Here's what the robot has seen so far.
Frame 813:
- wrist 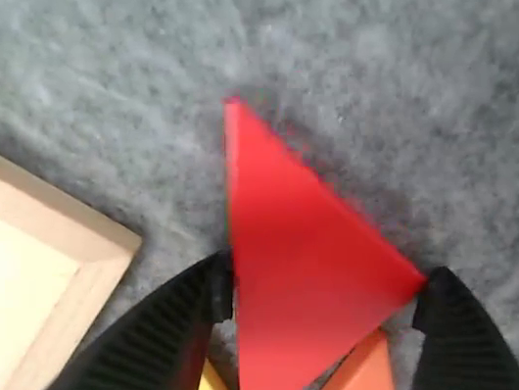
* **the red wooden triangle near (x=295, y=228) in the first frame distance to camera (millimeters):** 106
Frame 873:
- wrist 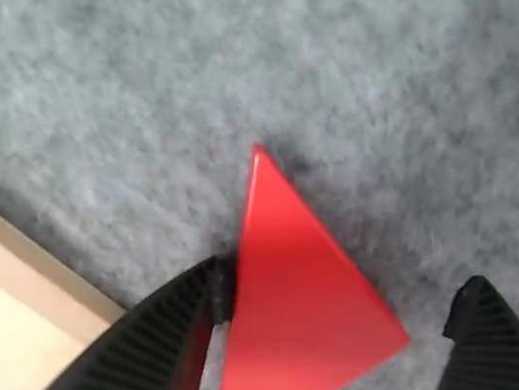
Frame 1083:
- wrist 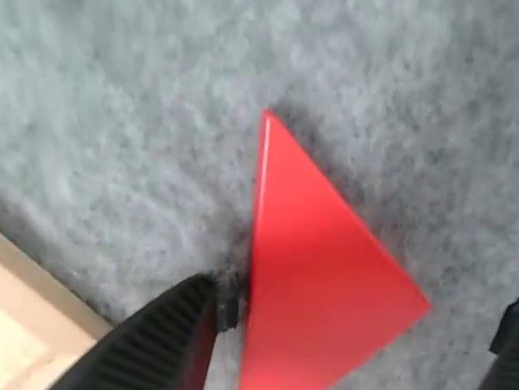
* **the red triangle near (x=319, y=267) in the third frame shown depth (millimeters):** 111
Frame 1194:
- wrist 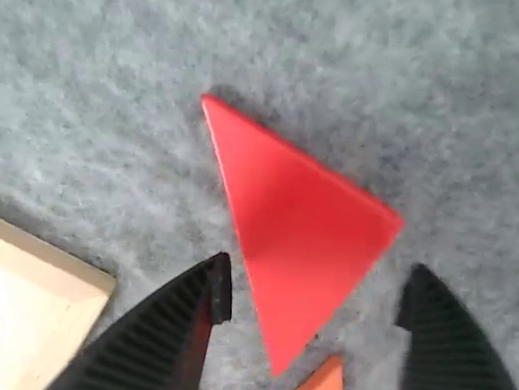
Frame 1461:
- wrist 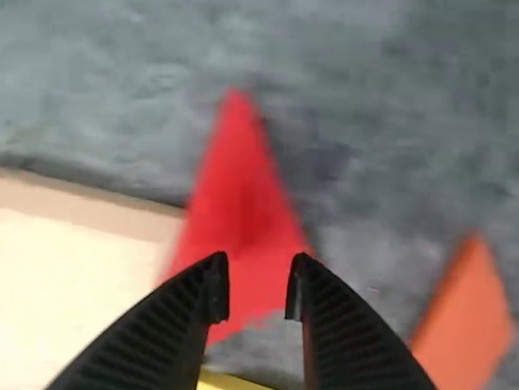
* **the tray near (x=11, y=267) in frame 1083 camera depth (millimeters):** 103
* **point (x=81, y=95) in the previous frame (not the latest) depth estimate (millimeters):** 126
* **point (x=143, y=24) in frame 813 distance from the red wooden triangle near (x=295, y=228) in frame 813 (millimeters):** 57
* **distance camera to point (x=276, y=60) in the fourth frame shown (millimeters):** 123
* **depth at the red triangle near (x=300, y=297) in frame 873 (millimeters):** 115
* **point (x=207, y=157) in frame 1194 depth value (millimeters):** 132
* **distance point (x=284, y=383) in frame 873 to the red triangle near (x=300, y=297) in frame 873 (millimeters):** 29
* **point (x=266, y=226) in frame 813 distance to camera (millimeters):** 105
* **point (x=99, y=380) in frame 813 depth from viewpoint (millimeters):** 80
